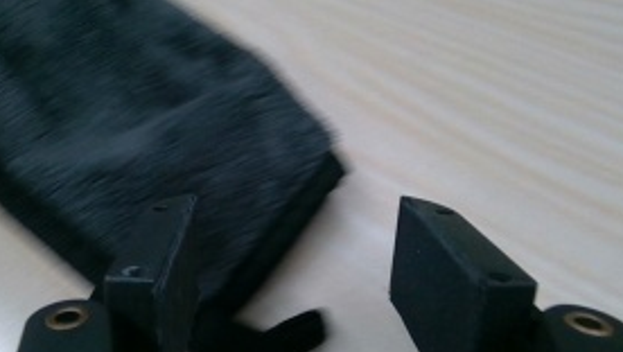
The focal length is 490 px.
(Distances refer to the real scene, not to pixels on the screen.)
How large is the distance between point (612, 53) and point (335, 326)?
6.32 inches

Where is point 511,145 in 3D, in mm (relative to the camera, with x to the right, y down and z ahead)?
(67, -10, 178)

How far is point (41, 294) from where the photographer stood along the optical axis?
0.120m

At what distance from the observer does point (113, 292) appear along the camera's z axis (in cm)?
6.5

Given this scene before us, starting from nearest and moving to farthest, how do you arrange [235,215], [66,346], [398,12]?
[66,346], [235,215], [398,12]

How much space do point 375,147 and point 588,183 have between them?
68 millimetres

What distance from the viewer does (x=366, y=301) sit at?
140 millimetres

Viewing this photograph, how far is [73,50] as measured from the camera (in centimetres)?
17.7

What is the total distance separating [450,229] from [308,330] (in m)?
0.061

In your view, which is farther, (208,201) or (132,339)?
(208,201)

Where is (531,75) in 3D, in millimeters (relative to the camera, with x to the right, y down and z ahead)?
(83, -38, 200)

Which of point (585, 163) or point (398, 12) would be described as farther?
point (398, 12)

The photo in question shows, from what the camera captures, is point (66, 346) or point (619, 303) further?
point (619, 303)

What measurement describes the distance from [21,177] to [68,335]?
0.097 meters

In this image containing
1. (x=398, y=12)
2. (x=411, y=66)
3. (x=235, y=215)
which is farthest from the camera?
(x=398, y=12)

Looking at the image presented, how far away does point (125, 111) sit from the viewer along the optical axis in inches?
6.30

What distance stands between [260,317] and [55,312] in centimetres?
6.5

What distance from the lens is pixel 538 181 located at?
0.170 m

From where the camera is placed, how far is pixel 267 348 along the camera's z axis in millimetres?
128

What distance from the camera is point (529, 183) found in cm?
16.9

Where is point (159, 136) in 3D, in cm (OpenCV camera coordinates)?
(-4.6, -1.2, 14.4)

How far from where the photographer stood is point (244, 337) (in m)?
0.118

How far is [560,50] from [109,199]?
18.2cm
